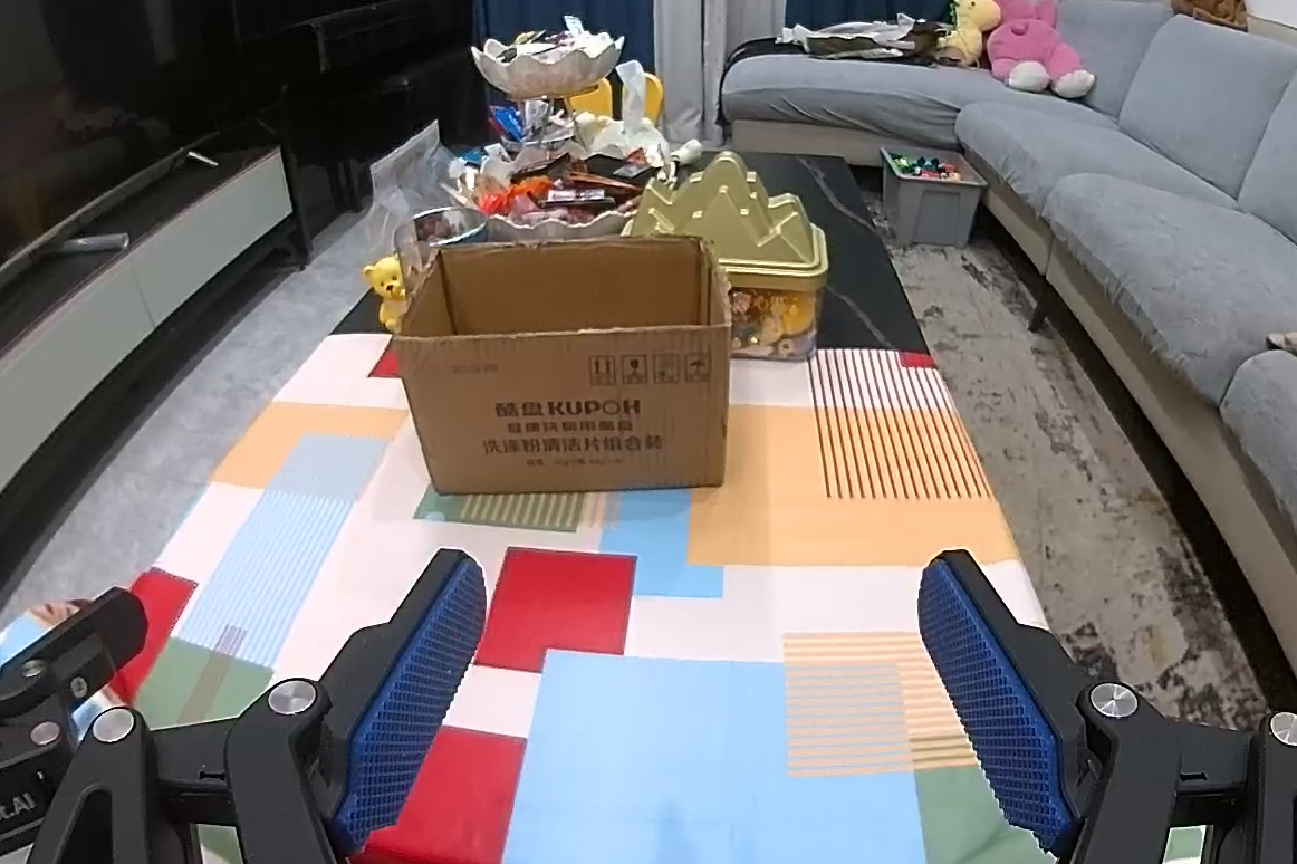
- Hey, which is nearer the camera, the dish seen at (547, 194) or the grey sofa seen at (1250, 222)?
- the dish
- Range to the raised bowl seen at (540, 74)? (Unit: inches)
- roughly 30.0in
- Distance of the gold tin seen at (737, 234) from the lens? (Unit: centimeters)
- roughly 63.8cm
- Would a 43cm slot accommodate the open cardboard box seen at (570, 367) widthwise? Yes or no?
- yes
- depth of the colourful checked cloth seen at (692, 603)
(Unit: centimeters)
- roughly 44.4cm
